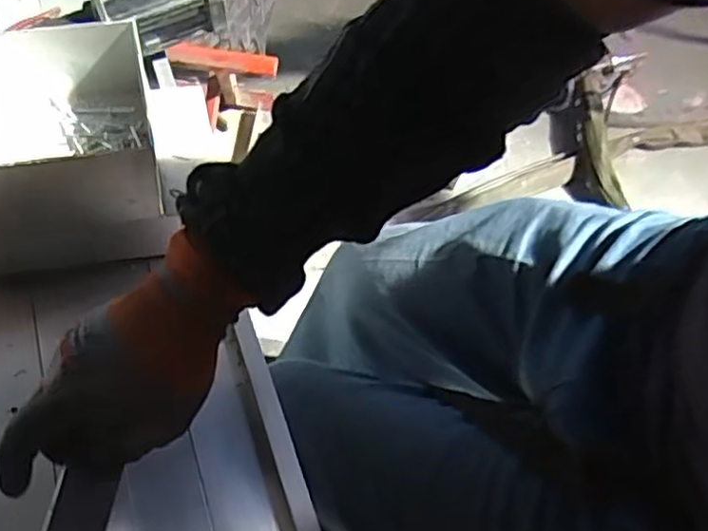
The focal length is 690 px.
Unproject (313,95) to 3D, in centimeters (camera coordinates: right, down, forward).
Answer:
(-2.5, -9.2, 39.0)

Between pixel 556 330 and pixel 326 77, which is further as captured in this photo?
pixel 556 330

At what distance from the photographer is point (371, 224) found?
1.396ft

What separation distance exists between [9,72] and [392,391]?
0.412 meters

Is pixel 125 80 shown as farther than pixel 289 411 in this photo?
Yes

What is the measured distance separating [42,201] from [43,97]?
0.146 metres

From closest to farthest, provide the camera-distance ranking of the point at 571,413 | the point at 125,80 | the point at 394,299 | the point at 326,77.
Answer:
the point at 326,77
the point at 571,413
the point at 125,80
the point at 394,299

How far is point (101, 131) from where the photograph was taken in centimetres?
57.2

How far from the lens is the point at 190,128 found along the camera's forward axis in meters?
1.310

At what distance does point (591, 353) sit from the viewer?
0.502m

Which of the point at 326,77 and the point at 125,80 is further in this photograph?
the point at 125,80

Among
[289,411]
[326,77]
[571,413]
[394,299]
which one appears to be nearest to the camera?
[326,77]

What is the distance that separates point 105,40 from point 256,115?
87.5cm

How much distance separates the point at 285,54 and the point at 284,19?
9.7cm

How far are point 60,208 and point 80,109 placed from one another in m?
0.130

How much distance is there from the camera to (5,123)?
23.18 inches

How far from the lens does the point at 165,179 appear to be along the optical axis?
553 mm

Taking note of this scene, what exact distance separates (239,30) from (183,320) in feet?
2.939

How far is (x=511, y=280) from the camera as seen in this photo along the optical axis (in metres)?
0.613

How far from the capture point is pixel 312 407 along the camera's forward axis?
53.9 cm

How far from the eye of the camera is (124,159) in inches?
18.77

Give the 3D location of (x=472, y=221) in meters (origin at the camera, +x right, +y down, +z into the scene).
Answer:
(0.102, -0.038, 0.669)

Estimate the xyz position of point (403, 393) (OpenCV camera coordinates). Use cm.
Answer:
(3.5, 10.2, 55.4)
